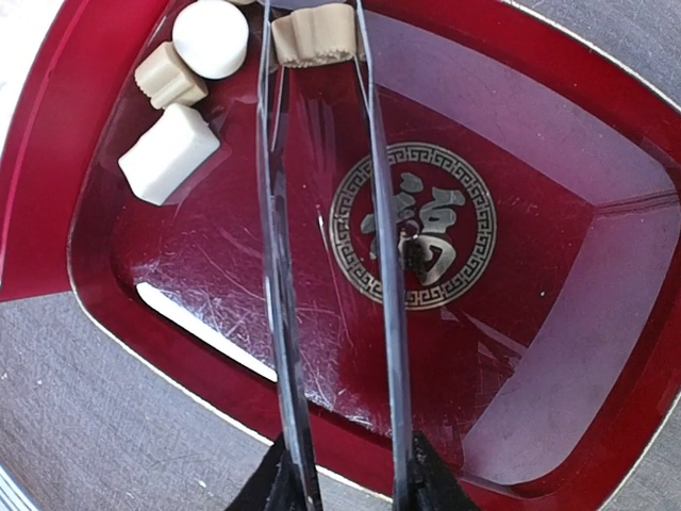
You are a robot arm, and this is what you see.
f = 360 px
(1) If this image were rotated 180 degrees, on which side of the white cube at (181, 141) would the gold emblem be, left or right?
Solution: left
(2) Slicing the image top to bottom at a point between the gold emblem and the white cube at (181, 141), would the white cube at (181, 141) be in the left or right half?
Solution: left
